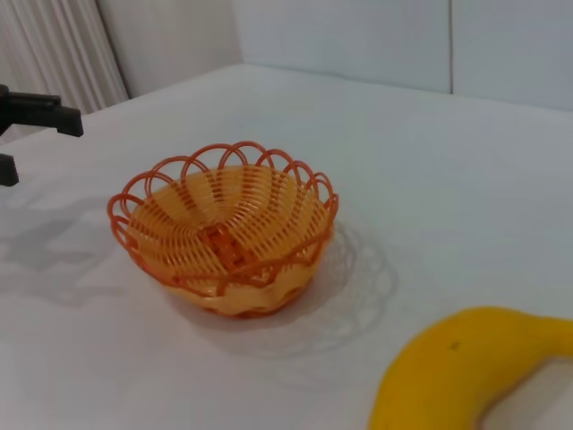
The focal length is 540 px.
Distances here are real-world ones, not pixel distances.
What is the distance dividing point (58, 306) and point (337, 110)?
1.267ft

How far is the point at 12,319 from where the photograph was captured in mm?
382

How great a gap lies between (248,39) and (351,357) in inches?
27.79

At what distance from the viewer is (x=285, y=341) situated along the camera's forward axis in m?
0.322

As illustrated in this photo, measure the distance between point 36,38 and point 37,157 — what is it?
101.5 centimetres

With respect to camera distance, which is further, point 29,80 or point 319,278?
point 29,80

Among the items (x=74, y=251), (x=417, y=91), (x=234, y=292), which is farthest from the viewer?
(x=417, y=91)

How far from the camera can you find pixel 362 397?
0.279 meters

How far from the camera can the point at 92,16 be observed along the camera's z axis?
1.574m

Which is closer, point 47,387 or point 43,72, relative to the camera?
point 47,387

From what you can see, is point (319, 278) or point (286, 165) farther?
point (286, 165)

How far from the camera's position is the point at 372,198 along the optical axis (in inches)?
17.51

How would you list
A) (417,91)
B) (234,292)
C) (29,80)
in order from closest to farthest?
1. (234,292)
2. (417,91)
3. (29,80)

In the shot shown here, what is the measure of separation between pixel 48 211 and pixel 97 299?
186 mm

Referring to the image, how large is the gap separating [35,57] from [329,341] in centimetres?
152.3

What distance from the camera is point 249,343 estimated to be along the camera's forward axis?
1.064 ft

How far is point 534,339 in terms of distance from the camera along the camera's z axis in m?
0.278

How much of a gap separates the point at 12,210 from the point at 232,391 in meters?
0.367

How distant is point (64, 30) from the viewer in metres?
1.551

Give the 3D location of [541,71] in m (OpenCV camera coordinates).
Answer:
(0.241, -0.141, 0.530)

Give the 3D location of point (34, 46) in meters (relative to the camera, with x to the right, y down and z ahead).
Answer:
(-0.719, -0.474, 1.525)

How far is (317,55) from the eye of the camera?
76.6 centimetres

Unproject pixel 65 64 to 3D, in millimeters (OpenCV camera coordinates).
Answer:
(-659, -441, 1593)
